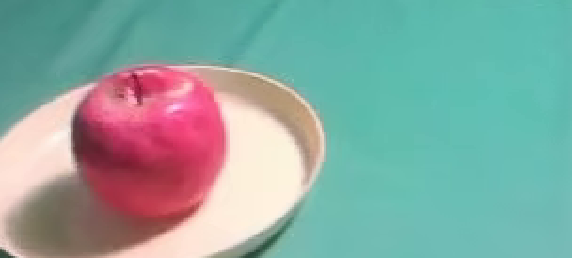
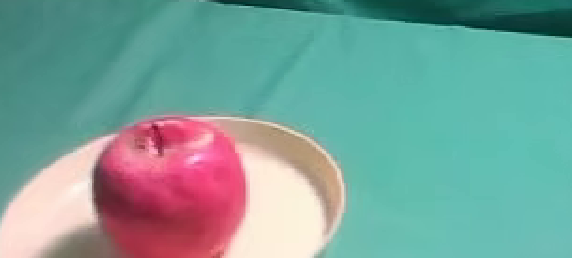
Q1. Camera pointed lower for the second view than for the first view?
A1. no

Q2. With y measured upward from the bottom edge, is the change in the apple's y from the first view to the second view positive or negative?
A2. negative

